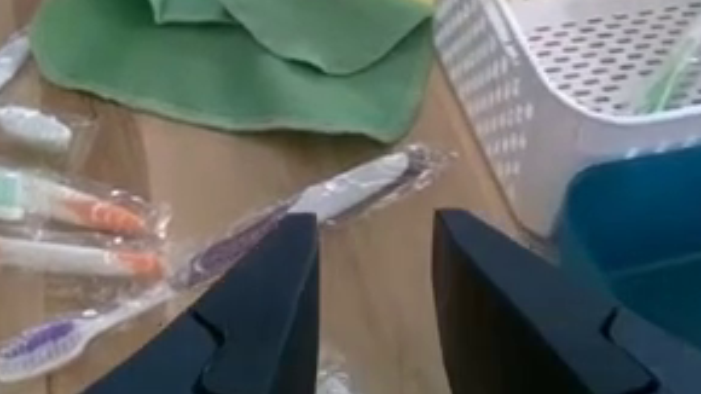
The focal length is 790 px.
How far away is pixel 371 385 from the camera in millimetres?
279

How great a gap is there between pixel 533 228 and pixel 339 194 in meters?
0.077

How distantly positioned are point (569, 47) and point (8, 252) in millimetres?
269

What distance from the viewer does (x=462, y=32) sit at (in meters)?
0.324

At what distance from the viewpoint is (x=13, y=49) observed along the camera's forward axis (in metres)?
0.352

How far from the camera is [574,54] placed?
38.0 centimetres

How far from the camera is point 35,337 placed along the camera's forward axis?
0.269 metres

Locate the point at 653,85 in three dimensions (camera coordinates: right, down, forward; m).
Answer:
(0.138, -0.051, 0.361)

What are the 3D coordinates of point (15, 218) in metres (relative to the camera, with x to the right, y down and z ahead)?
(-0.128, 0.008, 0.297)

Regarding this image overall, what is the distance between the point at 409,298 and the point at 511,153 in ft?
0.221

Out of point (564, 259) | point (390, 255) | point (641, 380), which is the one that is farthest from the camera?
point (390, 255)

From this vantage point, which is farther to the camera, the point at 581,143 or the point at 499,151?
the point at 499,151

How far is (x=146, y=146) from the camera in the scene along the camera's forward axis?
33.1 centimetres

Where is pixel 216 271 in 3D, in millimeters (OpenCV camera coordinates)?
(-51, 27, 298)

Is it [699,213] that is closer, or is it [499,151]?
[699,213]

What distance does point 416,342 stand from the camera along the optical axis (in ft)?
0.949

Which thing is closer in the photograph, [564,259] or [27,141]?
[564,259]

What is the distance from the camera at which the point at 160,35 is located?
0.366 meters

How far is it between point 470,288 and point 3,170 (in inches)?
10.59

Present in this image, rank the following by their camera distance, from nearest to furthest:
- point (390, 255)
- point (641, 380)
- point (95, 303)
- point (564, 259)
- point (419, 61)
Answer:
point (641, 380)
point (564, 259)
point (95, 303)
point (390, 255)
point (419, 61)

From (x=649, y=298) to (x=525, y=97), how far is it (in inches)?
3.67

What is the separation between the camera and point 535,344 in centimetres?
7.2

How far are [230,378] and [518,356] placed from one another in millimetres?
29
